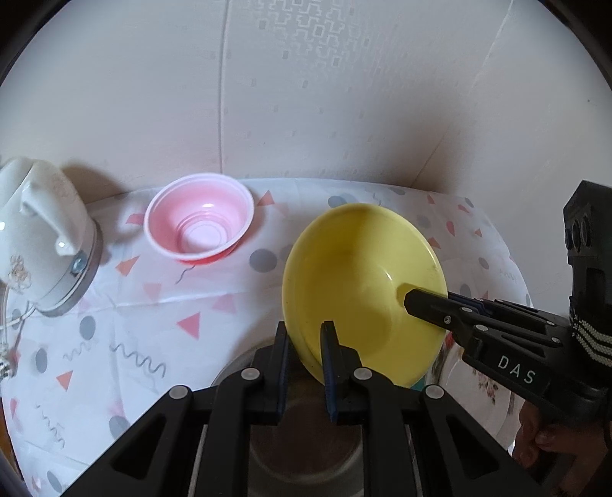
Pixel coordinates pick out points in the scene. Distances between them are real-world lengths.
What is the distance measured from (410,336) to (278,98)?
0.923ft

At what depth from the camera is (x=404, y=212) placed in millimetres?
362

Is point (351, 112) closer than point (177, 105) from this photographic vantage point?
No

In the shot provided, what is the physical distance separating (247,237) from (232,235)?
0.02 metres

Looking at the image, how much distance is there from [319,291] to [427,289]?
7.9 cm

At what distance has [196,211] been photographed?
25.8cm

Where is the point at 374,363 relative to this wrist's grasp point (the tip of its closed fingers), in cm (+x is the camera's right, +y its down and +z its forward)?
(4.8, 3.2, 1.5)

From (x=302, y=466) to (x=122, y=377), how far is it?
183 millimetres

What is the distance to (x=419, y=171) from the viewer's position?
0.39 metres

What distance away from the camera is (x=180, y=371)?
6.87 inches

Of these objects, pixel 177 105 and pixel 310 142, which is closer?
pixel 177 105

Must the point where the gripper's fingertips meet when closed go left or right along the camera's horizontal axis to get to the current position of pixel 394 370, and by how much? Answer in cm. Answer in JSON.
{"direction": "right", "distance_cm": 5.8}

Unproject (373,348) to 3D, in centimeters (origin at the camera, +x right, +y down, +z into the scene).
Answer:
(4.9, 5.9, 15.3)

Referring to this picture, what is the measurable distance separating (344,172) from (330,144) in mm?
67

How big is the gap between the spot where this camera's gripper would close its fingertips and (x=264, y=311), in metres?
0.10

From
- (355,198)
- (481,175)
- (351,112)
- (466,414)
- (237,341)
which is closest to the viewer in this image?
(466,414)

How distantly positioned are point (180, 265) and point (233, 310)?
7.8 cm

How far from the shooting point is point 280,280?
0.801 ft

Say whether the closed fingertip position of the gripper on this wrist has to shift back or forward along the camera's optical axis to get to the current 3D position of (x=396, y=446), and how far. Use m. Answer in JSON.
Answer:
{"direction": "back", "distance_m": 0.087}

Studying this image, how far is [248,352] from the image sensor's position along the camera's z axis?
7.70 inches

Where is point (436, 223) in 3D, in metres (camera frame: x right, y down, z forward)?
(0.235, -0.074, 0.366)

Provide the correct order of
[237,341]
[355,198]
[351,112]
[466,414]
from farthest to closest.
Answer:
[355,198], [351,112], [237,341], [466,414]

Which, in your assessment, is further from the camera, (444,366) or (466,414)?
(444,366)

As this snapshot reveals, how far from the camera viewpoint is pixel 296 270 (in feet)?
0.43

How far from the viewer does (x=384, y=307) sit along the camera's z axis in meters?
0.17

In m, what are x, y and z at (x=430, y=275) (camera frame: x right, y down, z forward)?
(0.091, 0.008, 0.152)

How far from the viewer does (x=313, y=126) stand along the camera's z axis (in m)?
0.28
